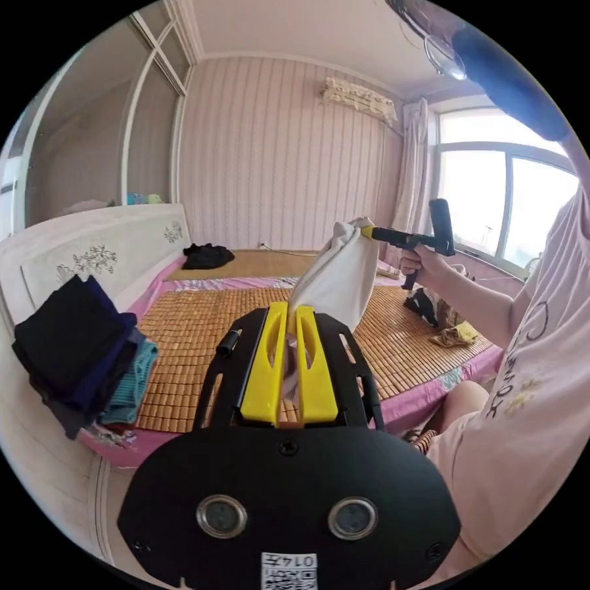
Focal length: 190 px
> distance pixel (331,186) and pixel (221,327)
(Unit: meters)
2.22m.
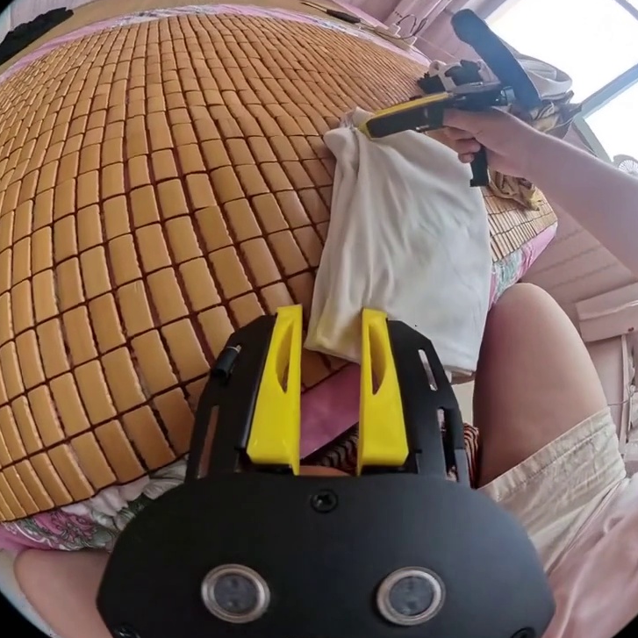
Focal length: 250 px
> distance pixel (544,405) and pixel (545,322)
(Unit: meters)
0.14m.
